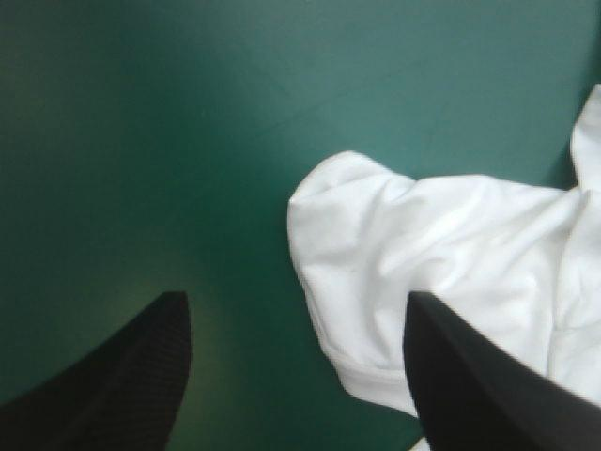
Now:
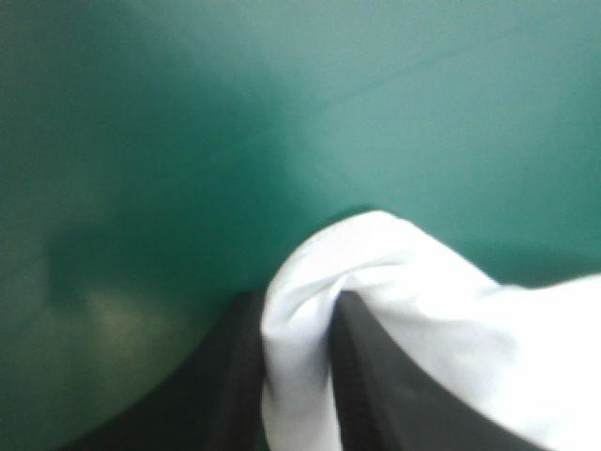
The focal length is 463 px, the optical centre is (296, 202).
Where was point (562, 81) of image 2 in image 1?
[433, 87]
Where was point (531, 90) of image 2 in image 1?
[418, 92]
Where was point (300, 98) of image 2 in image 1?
[307, 100]
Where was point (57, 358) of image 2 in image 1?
[197, 223]
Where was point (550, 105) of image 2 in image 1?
[429, 99]
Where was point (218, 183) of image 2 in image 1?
[270, 140]
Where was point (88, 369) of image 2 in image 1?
[210, 230]
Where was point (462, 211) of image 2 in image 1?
[389, 152]
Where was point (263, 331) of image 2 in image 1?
[290, 202]
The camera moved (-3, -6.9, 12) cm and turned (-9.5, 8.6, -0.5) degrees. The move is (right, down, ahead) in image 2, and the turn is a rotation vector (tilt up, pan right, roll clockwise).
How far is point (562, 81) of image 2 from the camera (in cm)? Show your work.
Same point in image 1: (433, 87)
Lens distortion: small
Corrected for the turn = (433, 87) rotated by (9.5, -8.6, 0.5) degrees = (367, 7)
Parallax in x = 367 - 562 = -195 px
Pixels from centre = 367 - 296 = 71 px
Depth = (focal length * move right - pixels from centre * move ahead) / parallax = (463 * (-3) - 71 * 12) / (-195) = (-1389 - 852) / (-195) = -2241 / (-195) = 11.5 cm
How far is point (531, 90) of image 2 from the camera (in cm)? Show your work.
Same point in image 1: (418, 92)
Lens distortion: small
Corrected for the turn = (418, 92) rotated by (9.5, -8.6, 0.5) degrees = (352, 12)
Parallax in x = 352 - 531 = -179 px
Pixels from centre = 352 - 296 = 56 px
Depth = (focal length * move right - pixels from centre * move ahead) / parallax = (463 * (-3) - 56 * 12) / (-179) = (-1389 - 672) / (-179) = -2061 / (-179) = 11.5 cm
